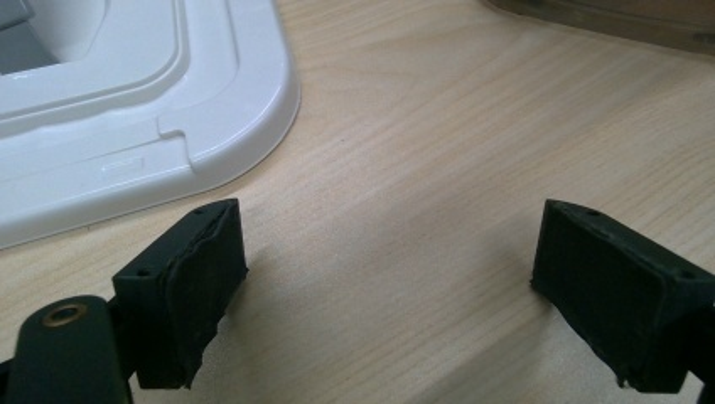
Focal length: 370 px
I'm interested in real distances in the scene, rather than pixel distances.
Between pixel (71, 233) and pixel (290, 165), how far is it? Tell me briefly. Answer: ~68 millimeters
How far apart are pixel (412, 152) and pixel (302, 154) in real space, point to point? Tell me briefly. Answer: 37 millimeters or so.
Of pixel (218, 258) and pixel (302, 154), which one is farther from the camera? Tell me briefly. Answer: It's pixel (302, 154).
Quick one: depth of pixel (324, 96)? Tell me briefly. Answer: Its depth is about 134 millimeters.
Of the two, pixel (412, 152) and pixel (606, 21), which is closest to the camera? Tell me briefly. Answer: It looks like pixel (412, 152) is nearer.
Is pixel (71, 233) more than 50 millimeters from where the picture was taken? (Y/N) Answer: Y
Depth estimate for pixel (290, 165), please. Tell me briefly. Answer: The depth is 120 millimeters.
